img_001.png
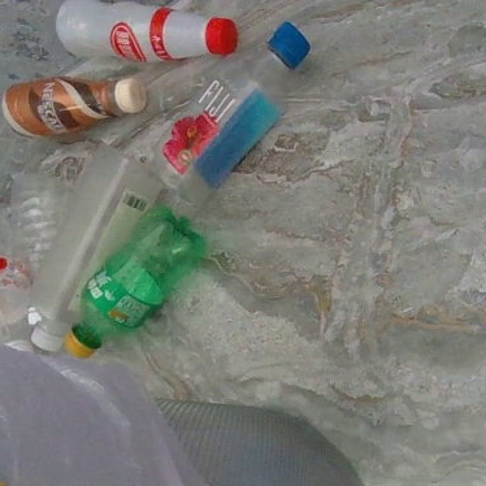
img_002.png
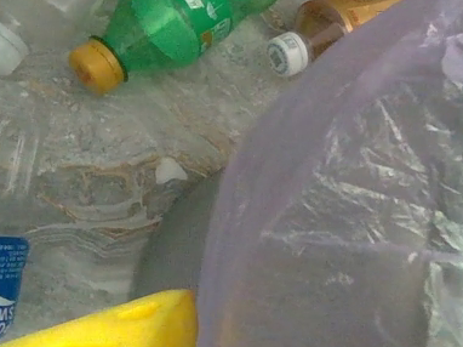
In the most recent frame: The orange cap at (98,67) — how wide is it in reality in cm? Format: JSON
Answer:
{"result_cm": 2.5}
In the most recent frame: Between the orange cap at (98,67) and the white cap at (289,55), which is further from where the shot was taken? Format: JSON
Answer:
{"result": "white cap"}
